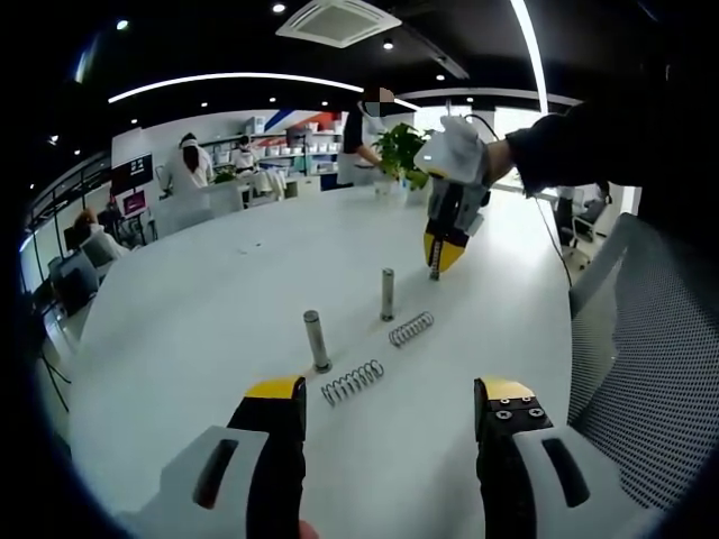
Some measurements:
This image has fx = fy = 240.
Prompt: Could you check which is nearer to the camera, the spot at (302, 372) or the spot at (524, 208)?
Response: spot at (302, 372)

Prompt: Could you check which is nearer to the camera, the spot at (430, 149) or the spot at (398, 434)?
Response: spot at (398, 434)

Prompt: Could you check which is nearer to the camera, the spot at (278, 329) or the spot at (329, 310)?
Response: spot at (278, 329)

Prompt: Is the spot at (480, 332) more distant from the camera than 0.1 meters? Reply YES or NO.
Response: YES

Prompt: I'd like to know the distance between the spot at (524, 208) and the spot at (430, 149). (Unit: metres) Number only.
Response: 1.071

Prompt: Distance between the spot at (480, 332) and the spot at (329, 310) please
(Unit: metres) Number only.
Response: 0.175

